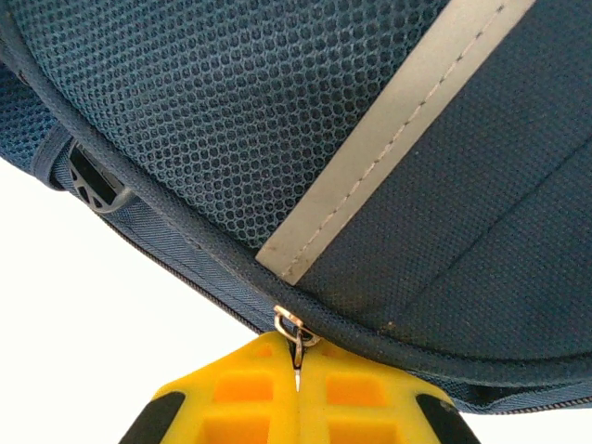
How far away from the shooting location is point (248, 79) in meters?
0.072

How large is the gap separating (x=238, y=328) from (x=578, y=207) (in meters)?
0.149

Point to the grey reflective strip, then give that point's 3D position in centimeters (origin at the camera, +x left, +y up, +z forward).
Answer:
[389, 138], at (-1.8, 1.6, 7.0)

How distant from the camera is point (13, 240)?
0.618 ft

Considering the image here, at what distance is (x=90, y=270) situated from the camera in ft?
0.609

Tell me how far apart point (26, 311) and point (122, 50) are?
6.99 inches

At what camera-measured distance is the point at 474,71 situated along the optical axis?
64 millimetres

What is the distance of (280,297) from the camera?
79 mm

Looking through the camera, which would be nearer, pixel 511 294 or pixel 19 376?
pixel 511 294

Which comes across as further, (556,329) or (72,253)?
(72,253)

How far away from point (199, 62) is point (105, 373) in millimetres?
183

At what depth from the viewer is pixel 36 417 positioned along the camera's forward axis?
199mm

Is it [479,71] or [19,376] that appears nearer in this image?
[479,71]

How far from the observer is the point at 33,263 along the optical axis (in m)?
0.189

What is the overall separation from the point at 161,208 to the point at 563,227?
8.4 centimetres

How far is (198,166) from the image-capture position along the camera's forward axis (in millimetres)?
80

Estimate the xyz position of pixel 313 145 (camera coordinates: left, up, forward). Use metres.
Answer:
(-0.003, 0.015, 0.073)

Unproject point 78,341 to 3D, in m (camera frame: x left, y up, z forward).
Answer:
(0.116, -0.063, 0.191)
